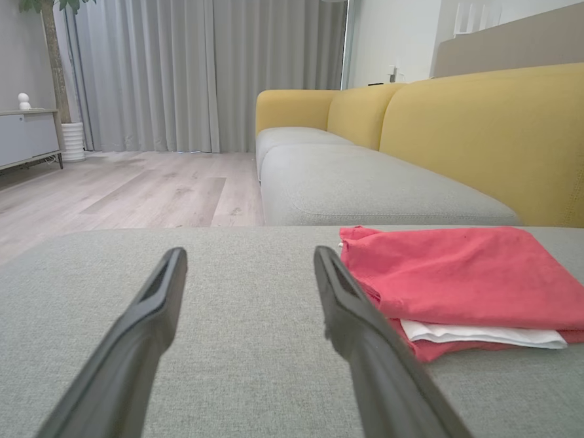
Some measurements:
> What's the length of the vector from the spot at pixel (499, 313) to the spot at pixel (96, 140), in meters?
Straight line: 4.124 meters.
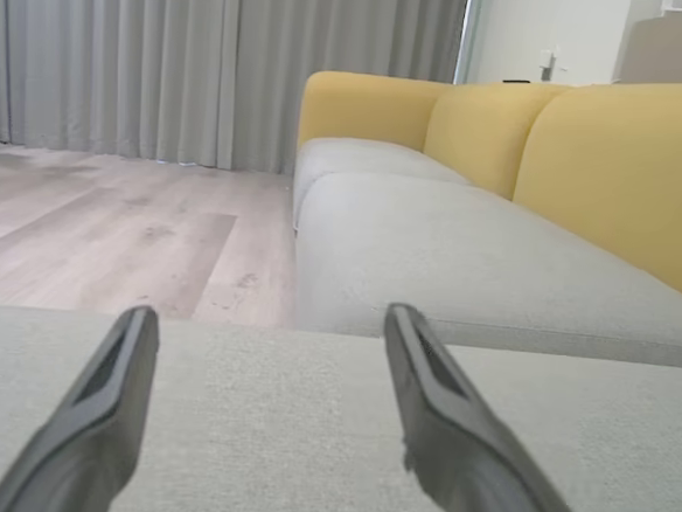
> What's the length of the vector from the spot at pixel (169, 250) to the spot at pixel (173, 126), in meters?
Straight line: 1.992 meters.
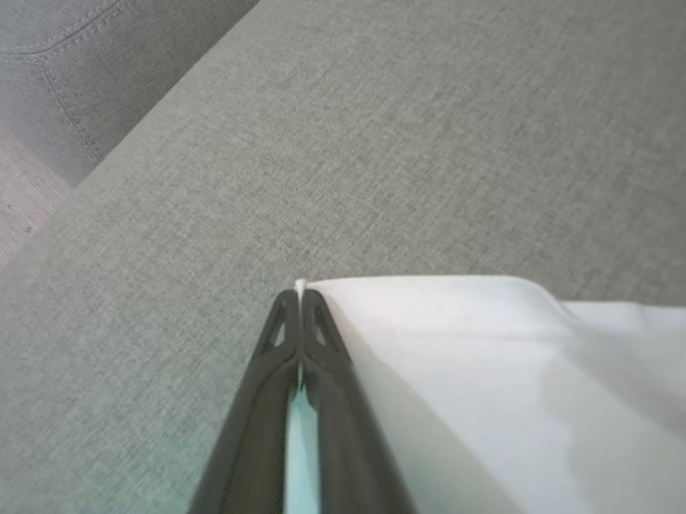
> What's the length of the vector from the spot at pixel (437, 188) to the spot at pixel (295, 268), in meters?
Straight line: 0.050 meters.
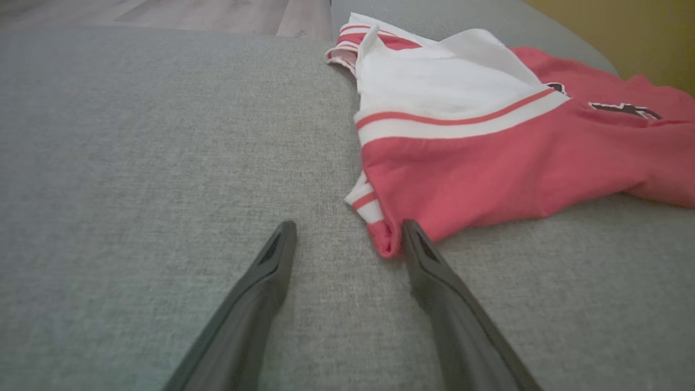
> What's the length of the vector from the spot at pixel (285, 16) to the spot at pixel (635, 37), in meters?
Straight line: 1.444 meters.
